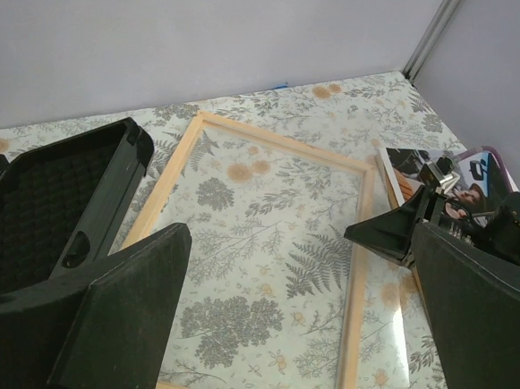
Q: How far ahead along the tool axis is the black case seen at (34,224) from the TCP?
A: 145mm
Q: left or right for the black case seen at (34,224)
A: left
